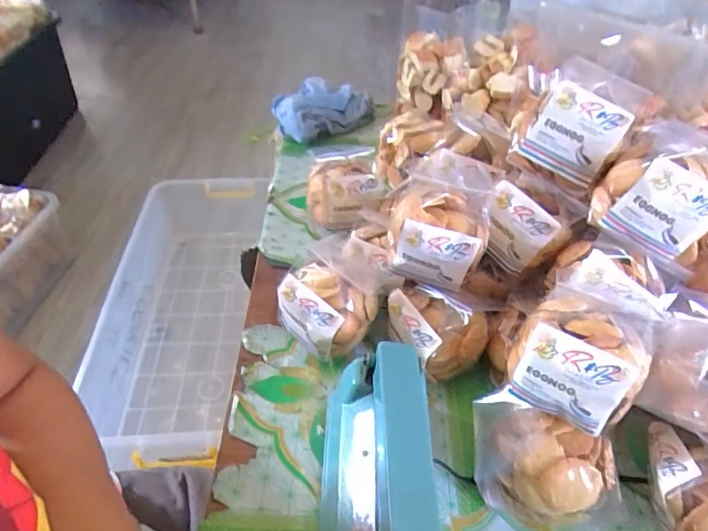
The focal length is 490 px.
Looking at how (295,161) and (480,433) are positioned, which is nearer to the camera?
(480,433)

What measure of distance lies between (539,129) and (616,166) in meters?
0.073

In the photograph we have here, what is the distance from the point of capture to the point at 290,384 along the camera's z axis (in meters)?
0.480

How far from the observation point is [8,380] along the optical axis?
0.351 meters

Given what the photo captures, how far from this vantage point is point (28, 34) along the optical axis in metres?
1.737

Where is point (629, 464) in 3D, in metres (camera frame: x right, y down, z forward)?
(0.254, 0.183, 0.452)

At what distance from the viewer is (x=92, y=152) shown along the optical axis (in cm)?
192.0

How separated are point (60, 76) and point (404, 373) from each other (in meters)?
2.174

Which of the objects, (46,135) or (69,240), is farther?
(46,135)

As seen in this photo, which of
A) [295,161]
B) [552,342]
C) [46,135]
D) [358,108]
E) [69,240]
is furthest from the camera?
[46,135]

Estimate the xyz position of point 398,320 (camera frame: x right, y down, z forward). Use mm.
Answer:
(43, 53, 475)

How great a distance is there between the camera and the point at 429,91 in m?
0.764

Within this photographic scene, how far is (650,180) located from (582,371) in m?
0.167

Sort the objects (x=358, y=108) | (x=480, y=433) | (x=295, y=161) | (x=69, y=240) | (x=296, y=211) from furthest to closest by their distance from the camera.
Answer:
1. (x=69, y=240)
2. (x=358, y=108)
3. (x=295, y=161)
4. (x=296, y=211)
5. (x=480, y=433)

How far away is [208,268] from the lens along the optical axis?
4.948 feet

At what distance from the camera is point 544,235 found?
46.3 cm

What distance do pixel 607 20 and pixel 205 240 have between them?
1.219m

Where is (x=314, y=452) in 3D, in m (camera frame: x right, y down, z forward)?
(-0.035, 0.166, 0.437)

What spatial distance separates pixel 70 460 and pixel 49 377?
0.245 ft

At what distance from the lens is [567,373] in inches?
13.86

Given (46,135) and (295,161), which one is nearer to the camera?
(295,161)

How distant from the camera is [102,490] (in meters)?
0.331

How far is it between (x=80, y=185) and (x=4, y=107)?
377 millimetres
